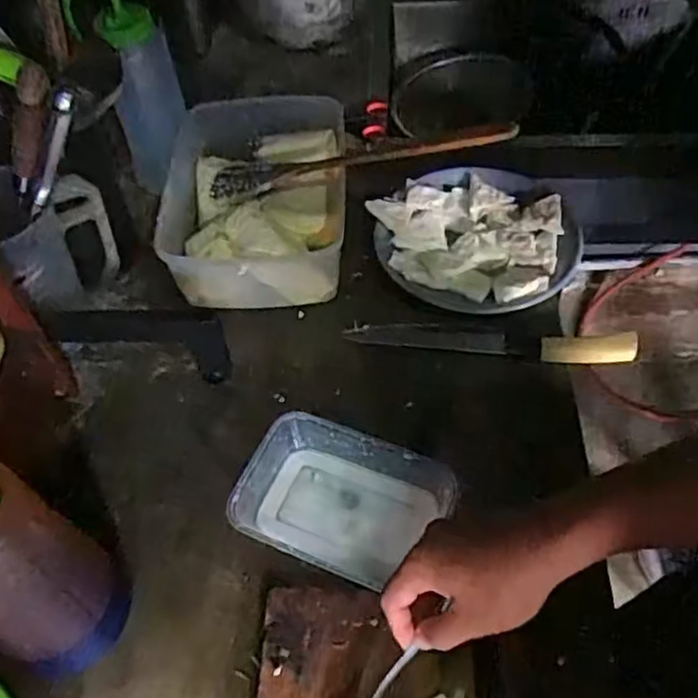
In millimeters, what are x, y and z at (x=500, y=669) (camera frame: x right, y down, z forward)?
(111, 233, 503)

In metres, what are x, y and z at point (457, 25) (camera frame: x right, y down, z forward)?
(0.188, -0.561, 1.195)

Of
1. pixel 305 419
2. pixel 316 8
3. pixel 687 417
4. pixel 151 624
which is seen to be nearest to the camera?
pixel 151 624

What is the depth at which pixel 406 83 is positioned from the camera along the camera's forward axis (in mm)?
1156

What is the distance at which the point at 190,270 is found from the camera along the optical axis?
2.258 ft

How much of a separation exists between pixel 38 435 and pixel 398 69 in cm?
84.0

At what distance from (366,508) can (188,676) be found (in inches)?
7.41

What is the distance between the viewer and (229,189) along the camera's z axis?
76.7 centimetres

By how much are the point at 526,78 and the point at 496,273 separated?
641mm

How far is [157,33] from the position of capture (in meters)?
0.754

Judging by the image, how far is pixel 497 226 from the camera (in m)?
0.778

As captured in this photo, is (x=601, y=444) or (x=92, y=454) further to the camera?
(x=601, y=444)

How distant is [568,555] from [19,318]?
0.476 metres

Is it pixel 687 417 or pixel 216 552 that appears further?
pixel 687 417

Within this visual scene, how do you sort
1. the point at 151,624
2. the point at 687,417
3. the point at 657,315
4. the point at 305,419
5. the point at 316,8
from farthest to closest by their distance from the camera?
the point at 657,315 → the point at 687,417 → the point at 316,8 → the point at 305,419 → the point at 151,624

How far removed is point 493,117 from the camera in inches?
48.43

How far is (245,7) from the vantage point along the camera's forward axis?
976 mm

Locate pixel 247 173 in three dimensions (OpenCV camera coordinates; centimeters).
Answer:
(-11.3, -19.5, 76.7)

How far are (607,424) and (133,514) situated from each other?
47.08 inches

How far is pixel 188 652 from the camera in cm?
52.7

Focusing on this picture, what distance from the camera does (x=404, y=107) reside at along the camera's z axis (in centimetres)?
119.8

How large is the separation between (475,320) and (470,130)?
65.9 cm

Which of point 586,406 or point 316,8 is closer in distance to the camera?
point 316,8
